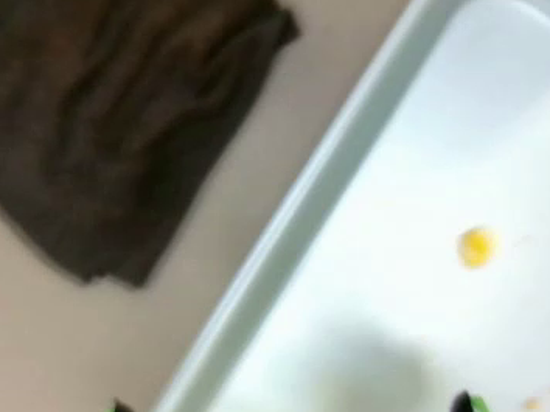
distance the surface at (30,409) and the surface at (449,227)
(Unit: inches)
Close to 8.4 inches.
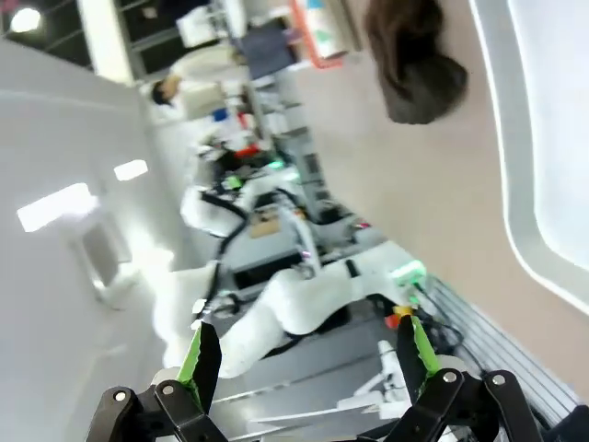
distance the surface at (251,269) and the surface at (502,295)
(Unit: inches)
Close to 208.3 inches.
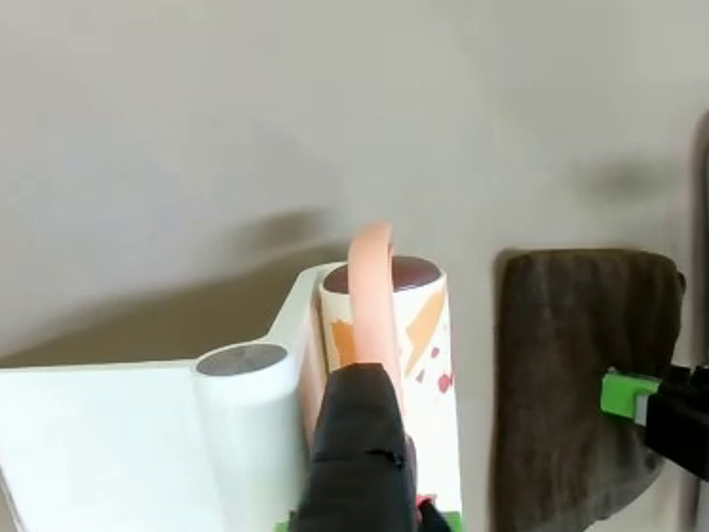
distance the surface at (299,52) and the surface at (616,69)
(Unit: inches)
Close to 8.1 inches.
